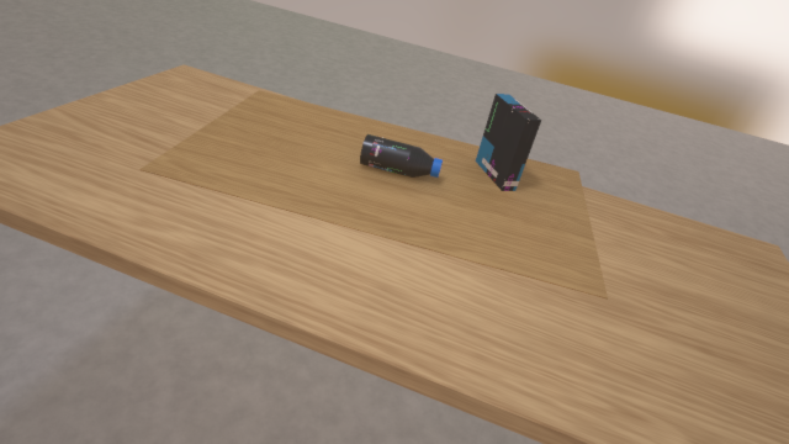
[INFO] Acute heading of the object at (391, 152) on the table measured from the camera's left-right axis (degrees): 13
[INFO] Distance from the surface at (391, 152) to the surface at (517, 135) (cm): 20
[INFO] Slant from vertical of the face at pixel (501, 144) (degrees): 0
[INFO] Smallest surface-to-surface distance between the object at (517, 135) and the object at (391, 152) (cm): 10
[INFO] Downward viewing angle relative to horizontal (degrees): 34
